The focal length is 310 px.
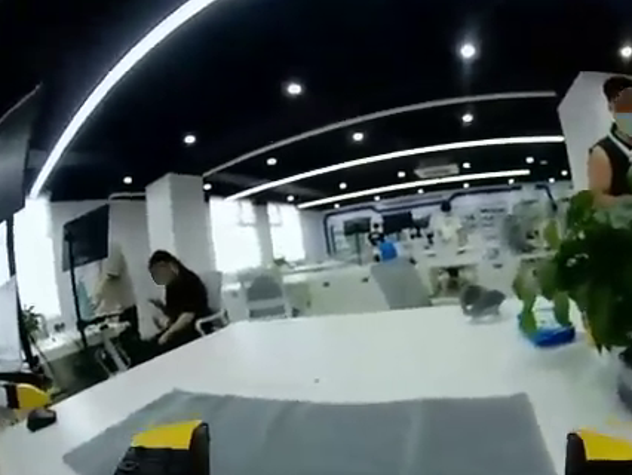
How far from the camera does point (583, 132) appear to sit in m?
1.986

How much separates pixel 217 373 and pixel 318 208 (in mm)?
5026

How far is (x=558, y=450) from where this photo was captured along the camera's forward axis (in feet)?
0.657

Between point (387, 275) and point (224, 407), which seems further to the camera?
point (387, 275)

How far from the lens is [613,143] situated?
0.860 metres

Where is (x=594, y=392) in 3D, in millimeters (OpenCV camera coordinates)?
(379, 207, 267)

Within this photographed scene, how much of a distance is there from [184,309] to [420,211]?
409.5 centimetres

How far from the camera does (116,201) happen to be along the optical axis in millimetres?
4096

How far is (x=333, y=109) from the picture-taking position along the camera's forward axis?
3600 mm

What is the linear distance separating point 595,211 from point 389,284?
5.499ft

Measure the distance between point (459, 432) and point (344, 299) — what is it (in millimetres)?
2433

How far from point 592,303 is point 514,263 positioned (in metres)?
2.235

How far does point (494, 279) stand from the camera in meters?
2.195

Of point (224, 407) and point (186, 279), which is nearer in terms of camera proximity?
point (224, 407)

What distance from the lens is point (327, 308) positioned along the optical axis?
2793mm

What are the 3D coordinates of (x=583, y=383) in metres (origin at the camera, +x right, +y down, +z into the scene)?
(0.387, 0.207, 0.298)

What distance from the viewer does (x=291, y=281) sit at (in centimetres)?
302.6

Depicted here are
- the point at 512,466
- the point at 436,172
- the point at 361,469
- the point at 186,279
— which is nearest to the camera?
the point at 512,466

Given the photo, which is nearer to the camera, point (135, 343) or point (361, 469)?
point (361, 469)

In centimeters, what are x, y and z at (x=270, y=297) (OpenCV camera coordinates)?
(-42.3, 53.9, 283.4)

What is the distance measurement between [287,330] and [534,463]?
90.0cm

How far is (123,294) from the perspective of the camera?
90.74 inches

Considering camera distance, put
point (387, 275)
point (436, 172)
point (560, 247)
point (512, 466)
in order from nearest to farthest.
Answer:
point (512, 466)
point (560, 247)
point (387, 275)
point (436, 172)
